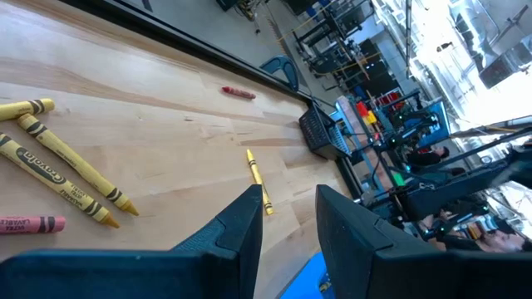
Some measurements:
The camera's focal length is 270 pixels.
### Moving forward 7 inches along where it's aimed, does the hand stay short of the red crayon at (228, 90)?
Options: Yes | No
Yes

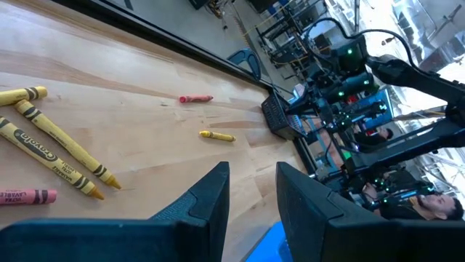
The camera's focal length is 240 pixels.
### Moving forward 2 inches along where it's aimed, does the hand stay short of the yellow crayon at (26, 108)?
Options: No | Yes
Yes

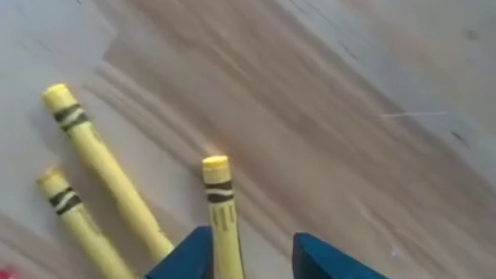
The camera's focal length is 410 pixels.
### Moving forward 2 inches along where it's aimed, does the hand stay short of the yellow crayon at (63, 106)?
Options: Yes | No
No

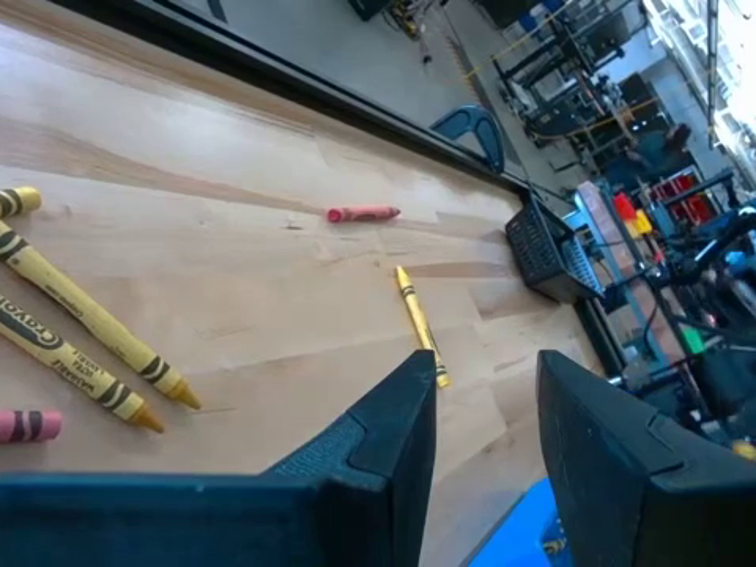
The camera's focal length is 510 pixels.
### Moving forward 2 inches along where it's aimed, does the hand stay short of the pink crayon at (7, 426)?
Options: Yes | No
No

